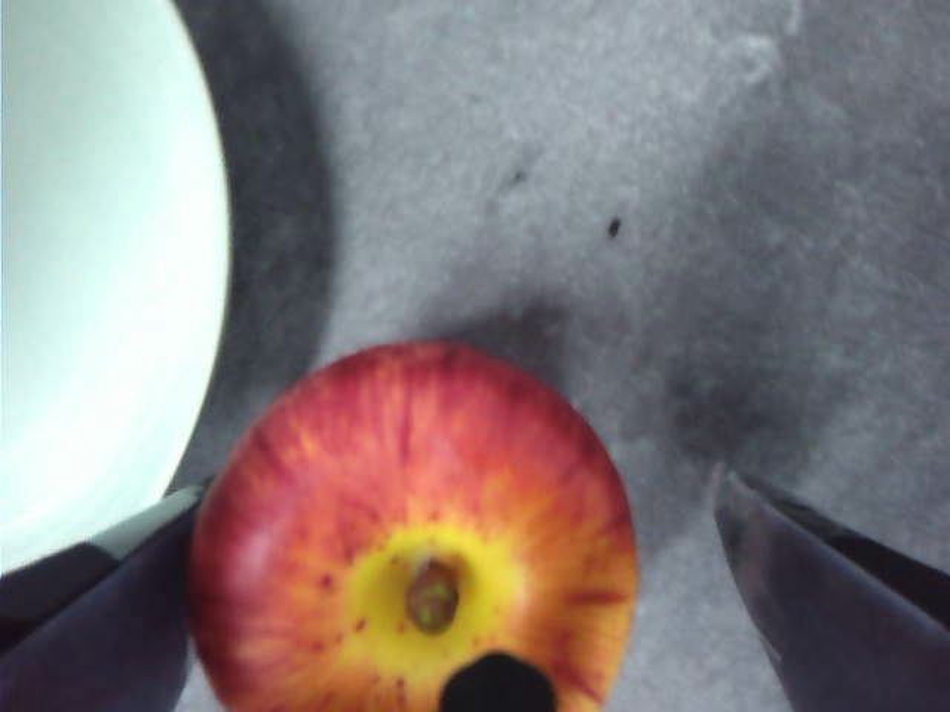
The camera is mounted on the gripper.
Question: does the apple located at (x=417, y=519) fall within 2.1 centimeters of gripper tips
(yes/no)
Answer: No

